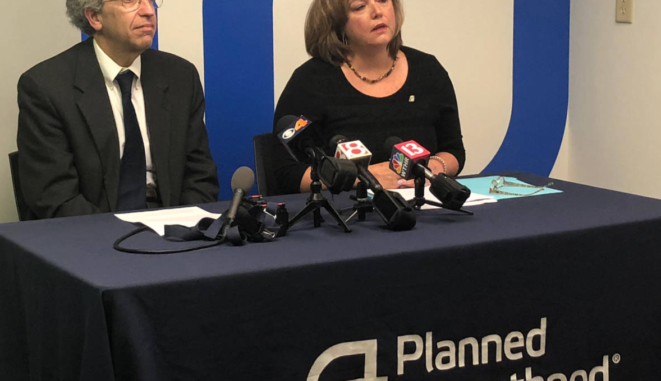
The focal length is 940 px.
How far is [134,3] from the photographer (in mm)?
2725

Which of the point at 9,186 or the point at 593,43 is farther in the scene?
the point at 593,43

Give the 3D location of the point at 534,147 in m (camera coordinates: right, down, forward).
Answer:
(0.87, -0.19, 4.01)

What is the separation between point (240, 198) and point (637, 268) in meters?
0.93

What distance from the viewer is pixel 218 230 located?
1941 mm

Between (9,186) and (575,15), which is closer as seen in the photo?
(9,186)

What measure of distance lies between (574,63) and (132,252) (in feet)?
8.73

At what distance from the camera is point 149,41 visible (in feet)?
8.95

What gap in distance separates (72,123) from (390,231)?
1.05m

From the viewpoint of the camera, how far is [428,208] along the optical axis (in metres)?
2.28

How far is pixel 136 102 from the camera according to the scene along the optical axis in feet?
9.04

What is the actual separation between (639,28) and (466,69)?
2.24 feet

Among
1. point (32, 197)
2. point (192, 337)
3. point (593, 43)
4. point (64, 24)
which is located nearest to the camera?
point (192, 337)

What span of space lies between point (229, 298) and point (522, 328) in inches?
27.0

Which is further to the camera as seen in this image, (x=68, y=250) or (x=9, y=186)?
(x=9, y=186)

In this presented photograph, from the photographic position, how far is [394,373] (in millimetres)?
1910

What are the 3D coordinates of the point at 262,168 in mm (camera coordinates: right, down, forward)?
(-208, -66, 2889)

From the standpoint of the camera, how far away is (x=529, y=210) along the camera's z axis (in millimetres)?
2258

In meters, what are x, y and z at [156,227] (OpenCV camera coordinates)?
(-0.38, 0.08, 2.06)

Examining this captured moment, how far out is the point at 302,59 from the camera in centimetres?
348

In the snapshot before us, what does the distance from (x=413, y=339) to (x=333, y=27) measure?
4.44 feet

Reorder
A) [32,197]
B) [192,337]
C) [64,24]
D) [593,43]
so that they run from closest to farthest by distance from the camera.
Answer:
[192,337]
[32,197]
[64,24]
[593,43]

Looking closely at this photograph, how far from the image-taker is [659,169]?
3615mm
